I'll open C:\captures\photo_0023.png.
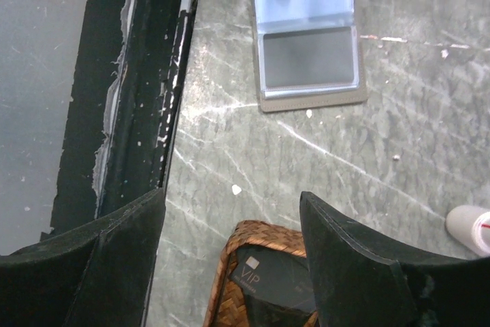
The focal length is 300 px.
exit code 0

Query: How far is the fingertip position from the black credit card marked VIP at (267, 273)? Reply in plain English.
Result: About 17.0 centimetres from the black credit card marked VIP at (267, 273).
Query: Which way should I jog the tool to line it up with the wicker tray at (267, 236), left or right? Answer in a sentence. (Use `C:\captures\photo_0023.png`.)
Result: I'd say right.
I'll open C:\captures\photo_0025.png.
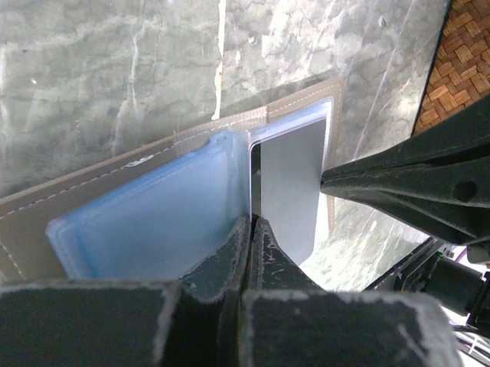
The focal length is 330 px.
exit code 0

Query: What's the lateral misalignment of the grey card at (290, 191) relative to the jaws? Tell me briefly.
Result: 1.7 centimetres to the right or so.
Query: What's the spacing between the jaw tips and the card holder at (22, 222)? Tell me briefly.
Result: Roughly 8.6 centimetres.
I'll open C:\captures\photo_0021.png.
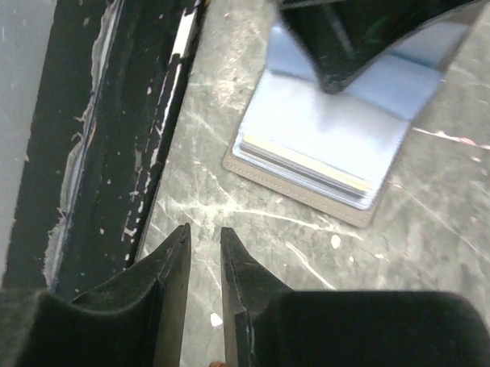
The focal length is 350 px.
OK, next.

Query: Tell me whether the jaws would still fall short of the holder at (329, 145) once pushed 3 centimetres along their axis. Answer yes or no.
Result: Yes
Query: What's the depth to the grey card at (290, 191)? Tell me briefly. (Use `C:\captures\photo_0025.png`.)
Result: 17.1 centimetres from the camera.
